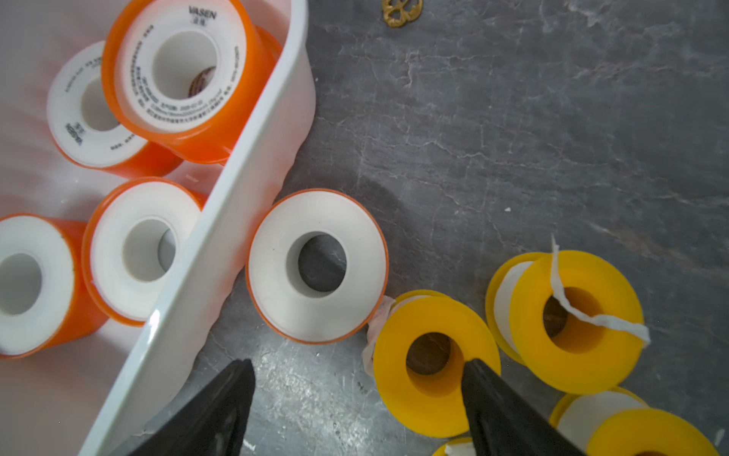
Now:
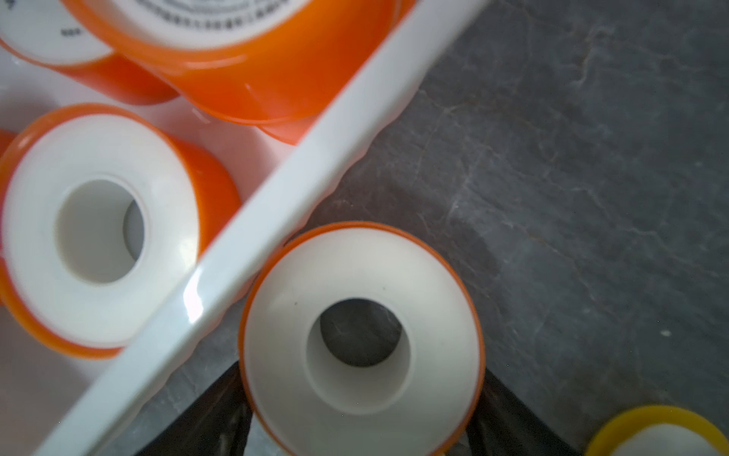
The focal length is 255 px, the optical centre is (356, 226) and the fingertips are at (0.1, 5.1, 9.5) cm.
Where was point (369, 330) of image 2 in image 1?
[330, 271]
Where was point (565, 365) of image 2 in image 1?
[455, 250]
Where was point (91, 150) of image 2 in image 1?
[138, 204]
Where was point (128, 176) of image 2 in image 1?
[160, 212]
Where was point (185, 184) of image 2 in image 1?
[192, 206]
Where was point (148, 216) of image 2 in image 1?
[175, 231]
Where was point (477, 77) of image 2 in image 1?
[351, 100]
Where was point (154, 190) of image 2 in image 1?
[176, 215]
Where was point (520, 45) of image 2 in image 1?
[370, 75]
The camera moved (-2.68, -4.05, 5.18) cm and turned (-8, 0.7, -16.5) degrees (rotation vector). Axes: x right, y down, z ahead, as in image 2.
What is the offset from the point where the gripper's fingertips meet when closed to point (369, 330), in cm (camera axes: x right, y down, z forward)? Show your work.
Match in image 1: (330, 271)
Lens distortion: small
With the camera's turn undone = (330, 271) rotated by (8, -0.7, 16.5) degrees = (321, 226)
Disparity in y = 226 − 330 = -104 px
Pixels from centre = 226 − 226 = 0 px
Depth = (focal length × move down − pixels from centre × move ahead) / disparity = (255 × (-4.05) − 0 × 5.18) / (-104) = (-1032.75 − 0) / (-104) = -1032.75 / (-104) = 9.9 cm
Right of the camera ≈ 0.5 cm
Down from the camera ≈ 3.8 cm
From the fingertips = (right, down, depth) − fingertips = (0.5, 3.8, 9.9) − (0.1, 5.1, 9.5) = (0.4, -1.3, 0.4) cm
Between the fingers? maybe
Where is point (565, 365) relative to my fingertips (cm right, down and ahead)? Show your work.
Match in image 1: (455, 250)
Lens distortion: small
With the camera's turn undone = (455, 250) rotated by (8, -0.7, 16.5) degrees = (445, 241)
Disparity in y = 241 − 365 = -124 px
Pixels from centre = 241 − 226 = 15 px
Depth = (focal length × move down − pixels from centre × move ahead) / disparity = (255 × (-4.05) − 15 × 5.18) / (-124) = (-1032.75 − 77.7) / (-124) = -1110.45 / (-124) = 9.0 cm
Right of the camera ≈ 7.3 cm
Down from the camera ≈ 4.5 cm
From the fingertips = (right, down, depth) − fingertips = (7.3, 4.5, 9.0) − (0.1, 5.1, 9.5) = (7.2, -0.6, -0.5) cm
Between the fingers? no
